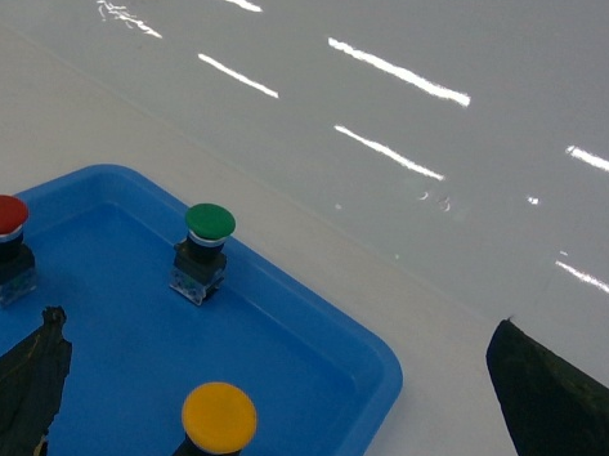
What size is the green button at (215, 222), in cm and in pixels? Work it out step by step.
Actual size ≈ 3.6 cm
Endpoints: (186, 222), (234, 222)
Apparent size = 234 - 186 = 48 px
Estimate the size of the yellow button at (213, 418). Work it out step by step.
Actual size ≈ 3.8 cm
Endpoints: (182, 418), (256, 418)
Apparent size = 256 - 182 = 74 px
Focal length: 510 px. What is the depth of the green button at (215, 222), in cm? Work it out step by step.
Depth = focal length * actual size / apparent size = 510 * 3.6 / 48 = 38.2 cm
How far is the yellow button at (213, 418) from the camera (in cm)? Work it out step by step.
Depth = focal length * actual size / apparent size = 510 * 3.8 / 74 = 26.2 cm
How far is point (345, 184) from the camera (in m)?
0.553
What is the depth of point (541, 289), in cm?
47.3
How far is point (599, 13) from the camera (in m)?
0.431
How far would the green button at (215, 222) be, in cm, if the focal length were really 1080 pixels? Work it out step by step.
Depth = focal length * actual size / apparent size = 1080 * 3.6 / 48 = 81.0 cm
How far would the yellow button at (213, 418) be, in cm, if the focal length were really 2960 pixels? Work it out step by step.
Depth = focal length * actual size / apparent size = 2960 * 3.8 / 74 = 152.0 cm
